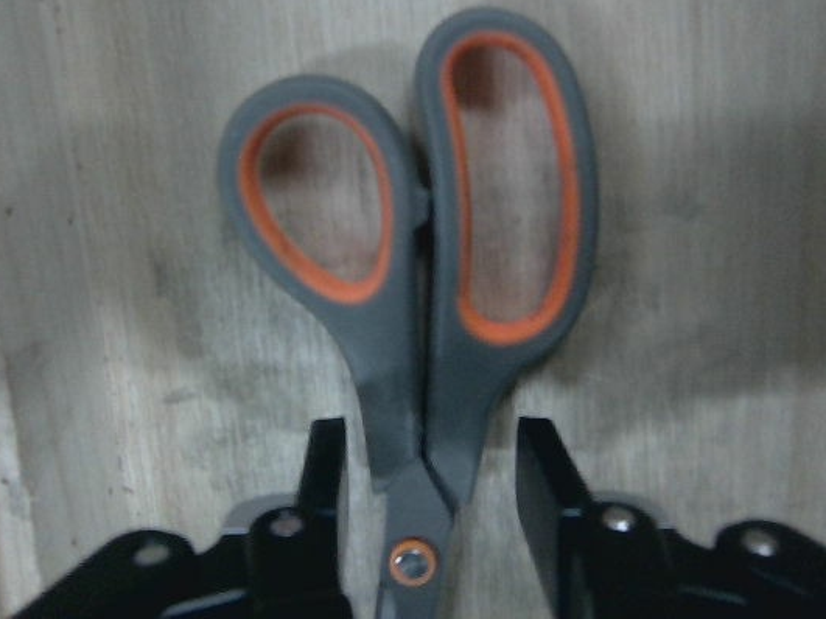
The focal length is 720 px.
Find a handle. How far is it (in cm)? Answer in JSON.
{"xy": [479, 353], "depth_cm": 14.8}
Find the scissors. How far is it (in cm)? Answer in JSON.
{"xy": [428, 397], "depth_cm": 15.1}
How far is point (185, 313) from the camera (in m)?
0.168
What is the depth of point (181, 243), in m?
0.166
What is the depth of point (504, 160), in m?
0.158
